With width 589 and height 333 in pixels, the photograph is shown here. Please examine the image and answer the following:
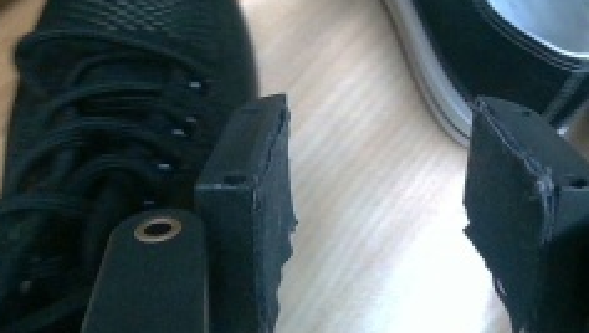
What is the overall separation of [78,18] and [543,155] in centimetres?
16.6

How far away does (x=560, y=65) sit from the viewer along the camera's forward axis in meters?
0.182

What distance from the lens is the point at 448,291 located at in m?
0.232

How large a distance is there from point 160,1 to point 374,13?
0.119m

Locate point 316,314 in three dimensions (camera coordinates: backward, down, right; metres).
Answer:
(-0.231, 0.062, 0.010)

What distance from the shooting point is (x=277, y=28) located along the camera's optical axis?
0.888 feet

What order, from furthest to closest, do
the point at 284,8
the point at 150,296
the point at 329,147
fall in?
the point at 284,8 → the point at 329,147 → the point at 150,296

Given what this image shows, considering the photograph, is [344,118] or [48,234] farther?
[344,118]

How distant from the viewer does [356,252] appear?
0.780 ft

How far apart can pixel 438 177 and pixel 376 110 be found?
0.043 metres

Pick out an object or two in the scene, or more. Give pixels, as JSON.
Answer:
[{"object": "black mesh shoe", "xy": [120, 60]}]

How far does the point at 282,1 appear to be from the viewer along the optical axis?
27.5 cm

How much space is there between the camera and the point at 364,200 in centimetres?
24.4

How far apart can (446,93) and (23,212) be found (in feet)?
0.550

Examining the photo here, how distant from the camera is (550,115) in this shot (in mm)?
202

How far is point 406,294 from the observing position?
0.232 m

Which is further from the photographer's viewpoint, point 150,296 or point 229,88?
point 229,88

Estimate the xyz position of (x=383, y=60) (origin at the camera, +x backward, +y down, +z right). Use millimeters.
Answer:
(-264, -53, 45)
